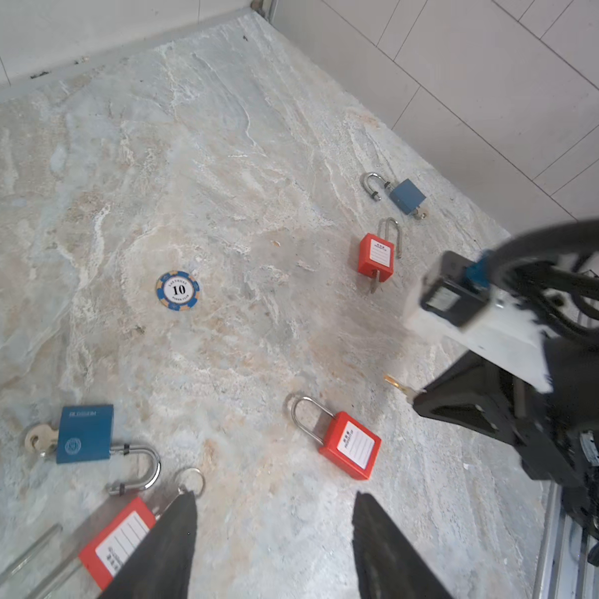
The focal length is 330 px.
The blue poker chip is roughly 4.0 centimetres across.
A gripper closing on the small lock located at [349, 444] needs an opening of about 4.0 centimetres.
